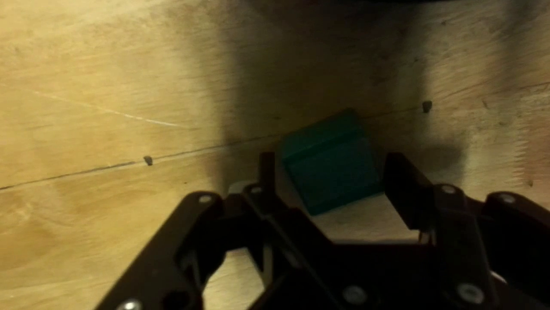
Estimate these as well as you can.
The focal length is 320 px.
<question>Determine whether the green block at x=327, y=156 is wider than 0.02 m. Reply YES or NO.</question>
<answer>YES</answer>
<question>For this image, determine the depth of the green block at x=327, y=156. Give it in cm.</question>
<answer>Its depth is about 14.4 cm.</answer>
